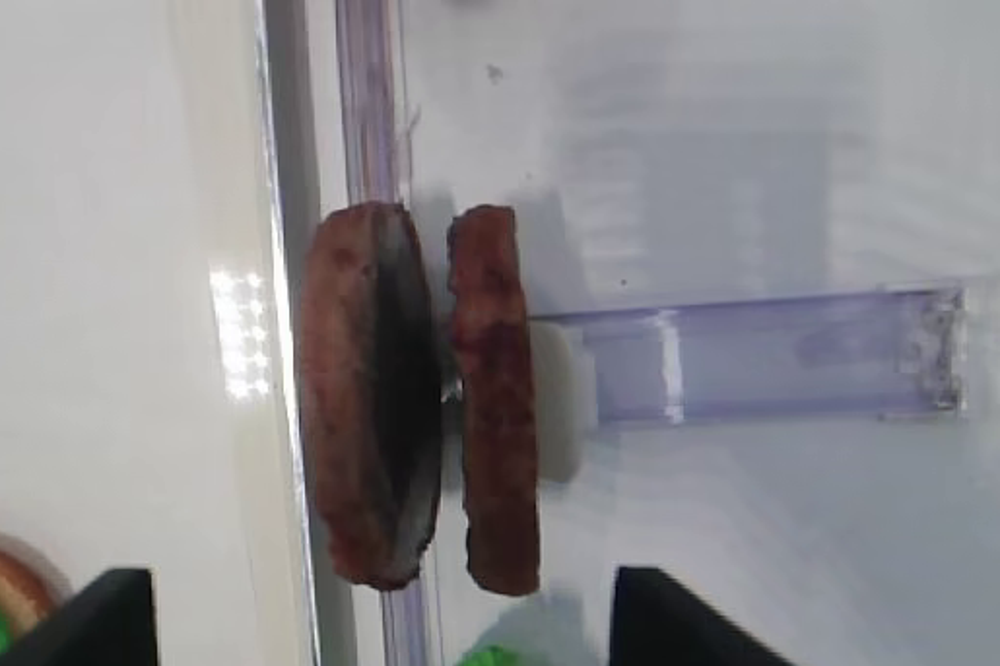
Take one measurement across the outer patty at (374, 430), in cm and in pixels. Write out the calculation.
Actual span ≈ 8.5 cm
Edges: (355, 206), (388, 589)
Span in the image = √((388 − 355)² + (589 − 206)²) = 384 px
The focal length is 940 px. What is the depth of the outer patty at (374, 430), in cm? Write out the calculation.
Depth = focal length × actual span ÷ span in the image = 940 × 8.5 ÷ 384 = 20.8 cm
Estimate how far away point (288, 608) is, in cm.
29.5
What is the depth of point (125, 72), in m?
0.27
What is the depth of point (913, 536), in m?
0.28
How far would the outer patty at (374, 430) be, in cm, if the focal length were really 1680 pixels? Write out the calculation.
Depth = focal length × actual span ÷ span in the image = 1680 × 8.5 ÷ 384 = 37.2 cm
